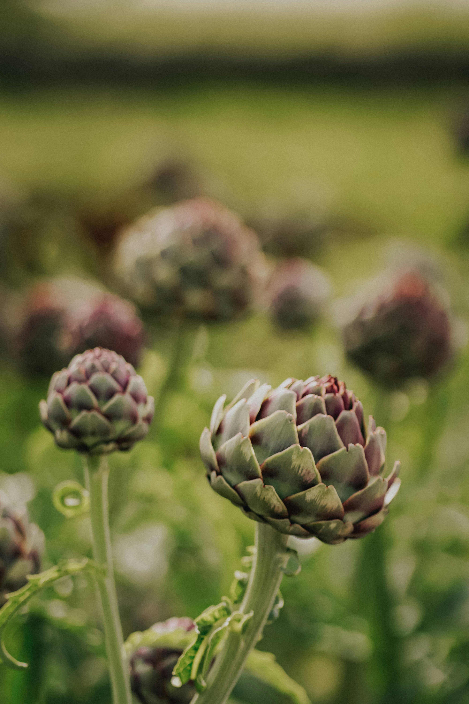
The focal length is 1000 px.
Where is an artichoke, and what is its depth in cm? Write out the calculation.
Pixel: (301, 458)
Edges: (211, 419), (391, 499)
Size in pixels = √((391 − 211)² + (499 − 419)²) = 197 px
True size ≈ 10.0 cm
Distance from the camera = focal length × true size ÷ size in pixels = 1000 × 10.0 ÷ 197 = 50.8 cm
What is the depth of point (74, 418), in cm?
56.1
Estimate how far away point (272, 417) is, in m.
0.507
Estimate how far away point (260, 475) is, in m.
0.505
